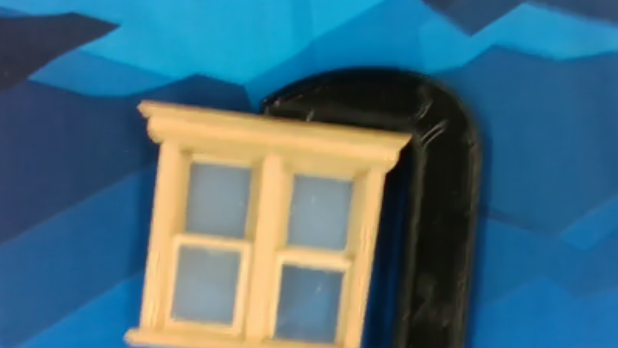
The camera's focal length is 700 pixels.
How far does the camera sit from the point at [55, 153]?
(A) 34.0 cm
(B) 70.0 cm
A
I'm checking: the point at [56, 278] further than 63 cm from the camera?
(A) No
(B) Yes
A
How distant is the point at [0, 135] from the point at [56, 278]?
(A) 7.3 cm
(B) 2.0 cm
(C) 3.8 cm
A
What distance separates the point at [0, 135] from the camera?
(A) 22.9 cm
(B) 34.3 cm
B
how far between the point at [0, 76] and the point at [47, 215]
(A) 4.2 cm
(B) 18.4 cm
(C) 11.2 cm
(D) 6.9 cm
D
